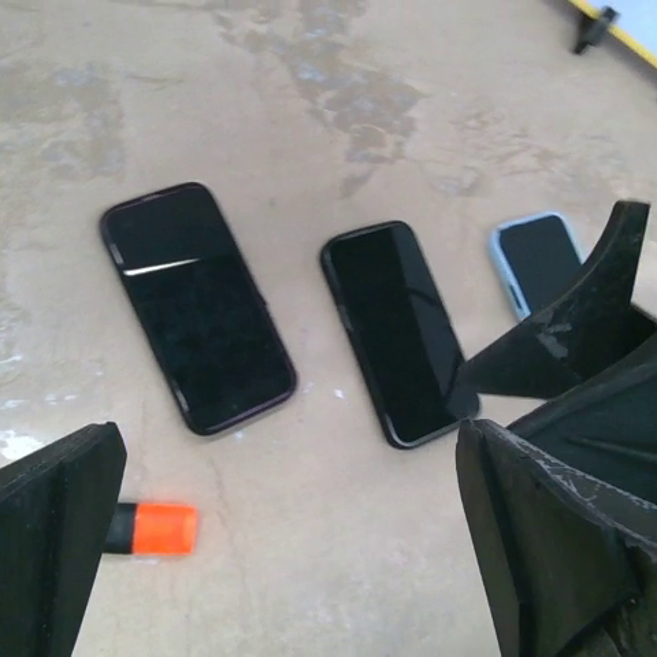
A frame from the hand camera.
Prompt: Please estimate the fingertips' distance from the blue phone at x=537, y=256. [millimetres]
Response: Around 359mm to the blue phone at x=537, y=256.

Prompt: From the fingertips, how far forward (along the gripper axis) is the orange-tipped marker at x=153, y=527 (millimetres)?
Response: I'd say 58mm.

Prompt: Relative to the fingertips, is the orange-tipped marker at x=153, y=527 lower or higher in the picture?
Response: In the picture, the orange-tipped marker at x=153, y=527 appears lower than the fingertips.

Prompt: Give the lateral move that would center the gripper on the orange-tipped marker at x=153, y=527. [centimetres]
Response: Something like 8.5cm left.

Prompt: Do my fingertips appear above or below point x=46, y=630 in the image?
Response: The fingertips appear above point x=46, y=630 in the image.

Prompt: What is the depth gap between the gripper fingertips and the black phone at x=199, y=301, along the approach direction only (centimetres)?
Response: About 17.7cm.

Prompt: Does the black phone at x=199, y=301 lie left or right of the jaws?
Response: I'd say left.

